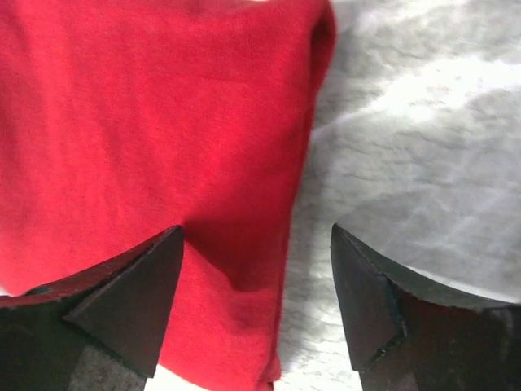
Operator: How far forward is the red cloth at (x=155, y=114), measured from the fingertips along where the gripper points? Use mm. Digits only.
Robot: 33
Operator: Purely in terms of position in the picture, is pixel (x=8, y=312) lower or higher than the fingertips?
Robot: lower
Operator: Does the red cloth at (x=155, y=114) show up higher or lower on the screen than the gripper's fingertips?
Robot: higher
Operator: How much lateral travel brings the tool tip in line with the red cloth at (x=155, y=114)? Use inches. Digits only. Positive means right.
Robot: -1.7
